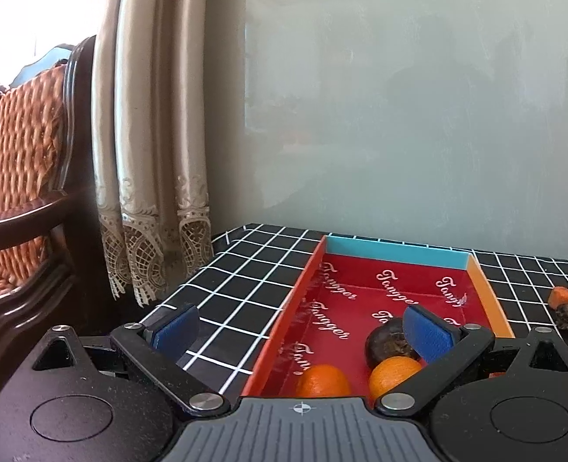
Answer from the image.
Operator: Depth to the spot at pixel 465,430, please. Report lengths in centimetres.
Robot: 5 cm
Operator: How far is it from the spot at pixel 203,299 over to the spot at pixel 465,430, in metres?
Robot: 0.32 m
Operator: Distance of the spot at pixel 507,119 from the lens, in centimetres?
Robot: 42 cm
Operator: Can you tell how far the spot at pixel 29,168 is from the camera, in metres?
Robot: 0.56 m
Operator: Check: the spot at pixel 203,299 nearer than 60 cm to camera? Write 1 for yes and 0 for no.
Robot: 1
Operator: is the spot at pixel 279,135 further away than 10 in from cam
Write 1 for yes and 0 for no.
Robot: 1
